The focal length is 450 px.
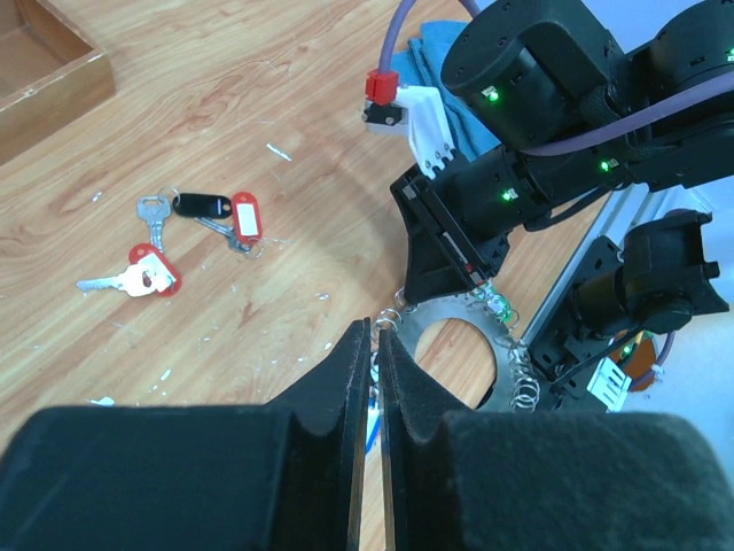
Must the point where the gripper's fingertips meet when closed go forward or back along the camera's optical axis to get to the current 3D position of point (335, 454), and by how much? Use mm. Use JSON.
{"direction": "back", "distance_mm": 97}

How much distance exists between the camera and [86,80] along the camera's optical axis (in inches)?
13.57

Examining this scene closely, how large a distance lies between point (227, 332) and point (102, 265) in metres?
0.10

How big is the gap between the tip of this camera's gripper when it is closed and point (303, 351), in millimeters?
229

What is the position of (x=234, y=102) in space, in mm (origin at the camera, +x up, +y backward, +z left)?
(167, -421, 132)

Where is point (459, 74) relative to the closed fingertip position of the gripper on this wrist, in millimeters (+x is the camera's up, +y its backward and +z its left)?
(127, -86, -46)

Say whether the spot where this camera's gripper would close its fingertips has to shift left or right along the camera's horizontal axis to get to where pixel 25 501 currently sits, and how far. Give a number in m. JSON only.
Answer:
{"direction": "left", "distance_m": 0.023}

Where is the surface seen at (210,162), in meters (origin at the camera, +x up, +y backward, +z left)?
(0.103, -0.393, 0.144)

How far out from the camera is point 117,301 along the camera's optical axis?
33.1 centimetres

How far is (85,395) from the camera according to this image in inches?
12.01

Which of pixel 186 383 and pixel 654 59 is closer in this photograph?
pixel 654 59

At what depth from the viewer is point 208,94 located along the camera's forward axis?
16.31 inches

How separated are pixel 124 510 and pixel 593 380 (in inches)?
19.83

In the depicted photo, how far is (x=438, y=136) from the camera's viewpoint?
324 millimetres

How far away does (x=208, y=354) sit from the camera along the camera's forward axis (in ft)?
1.12

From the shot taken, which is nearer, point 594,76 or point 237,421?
point 237,421

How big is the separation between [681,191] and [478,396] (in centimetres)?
46.5

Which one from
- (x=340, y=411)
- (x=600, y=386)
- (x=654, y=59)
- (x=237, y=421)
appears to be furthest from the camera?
(x=600, y=386)

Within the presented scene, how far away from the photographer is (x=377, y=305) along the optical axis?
15.92 inches

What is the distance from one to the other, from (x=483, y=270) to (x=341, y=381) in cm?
24.6

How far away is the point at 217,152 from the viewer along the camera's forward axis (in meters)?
0.40

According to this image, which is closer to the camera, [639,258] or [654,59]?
[654,59]

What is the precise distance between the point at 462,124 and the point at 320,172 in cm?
17.6

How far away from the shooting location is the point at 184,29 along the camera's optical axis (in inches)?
16.86

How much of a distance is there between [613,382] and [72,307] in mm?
502

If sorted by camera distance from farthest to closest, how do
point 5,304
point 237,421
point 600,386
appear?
point 600,386 → point 5,304 → point 237,421

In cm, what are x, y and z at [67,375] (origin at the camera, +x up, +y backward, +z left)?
(-6.6, -30.5, 21.2)
